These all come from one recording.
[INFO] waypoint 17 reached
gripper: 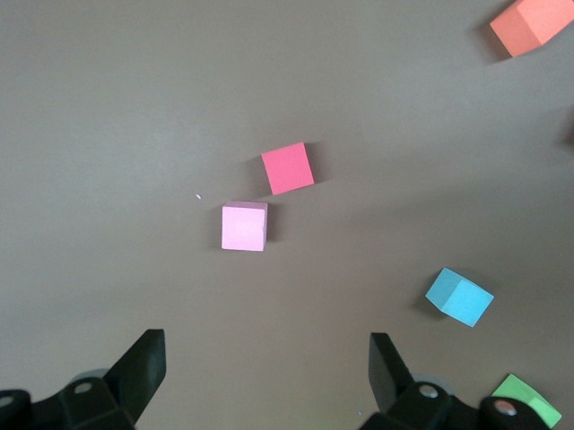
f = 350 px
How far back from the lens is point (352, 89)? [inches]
20.6 inches
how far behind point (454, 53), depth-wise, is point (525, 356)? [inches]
3.7 inches
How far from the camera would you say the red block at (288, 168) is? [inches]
19.1 inches
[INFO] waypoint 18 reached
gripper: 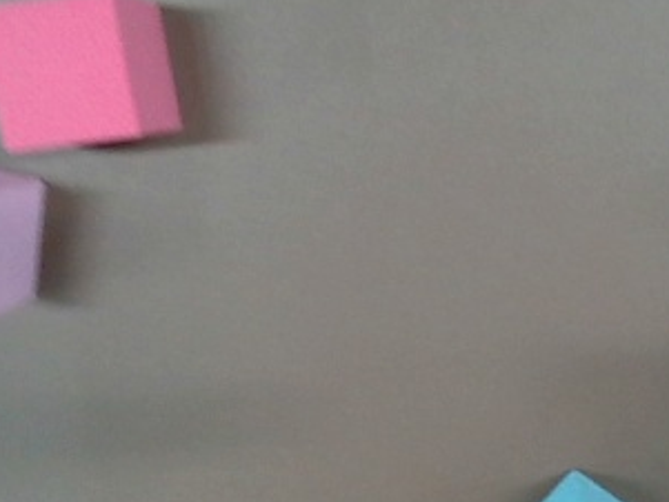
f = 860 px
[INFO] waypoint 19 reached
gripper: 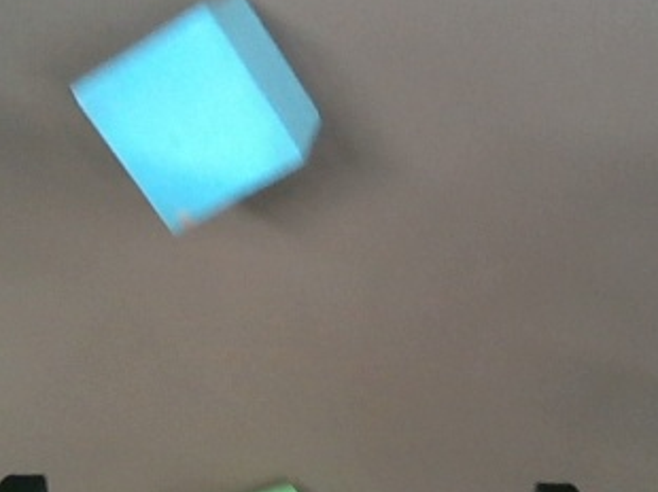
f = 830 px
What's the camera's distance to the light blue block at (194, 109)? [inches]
11.2 inches
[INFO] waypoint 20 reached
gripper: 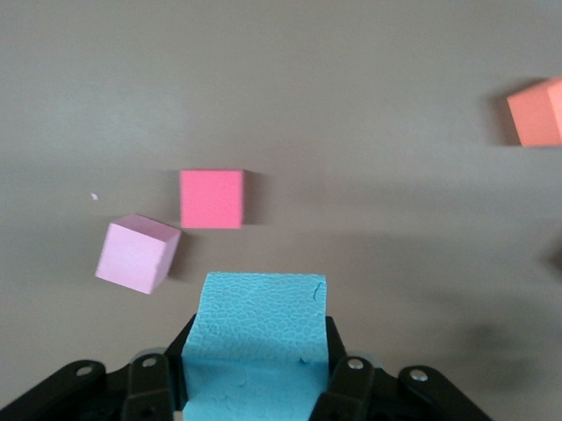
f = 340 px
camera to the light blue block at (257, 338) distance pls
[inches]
5.1 inches
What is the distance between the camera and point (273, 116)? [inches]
15.6 inches
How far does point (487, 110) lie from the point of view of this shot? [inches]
16.0 inches
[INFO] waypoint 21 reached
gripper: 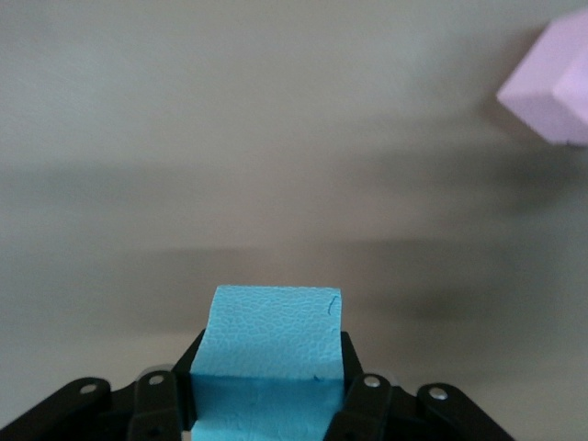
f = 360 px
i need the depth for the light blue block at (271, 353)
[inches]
5.0 inches
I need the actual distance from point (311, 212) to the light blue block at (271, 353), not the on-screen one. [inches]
6.8 inches
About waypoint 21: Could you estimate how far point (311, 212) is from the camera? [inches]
11.4 inches
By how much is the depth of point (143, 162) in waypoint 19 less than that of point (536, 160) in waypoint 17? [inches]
10.0 inches
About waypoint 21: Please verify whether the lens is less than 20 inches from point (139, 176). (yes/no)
yes
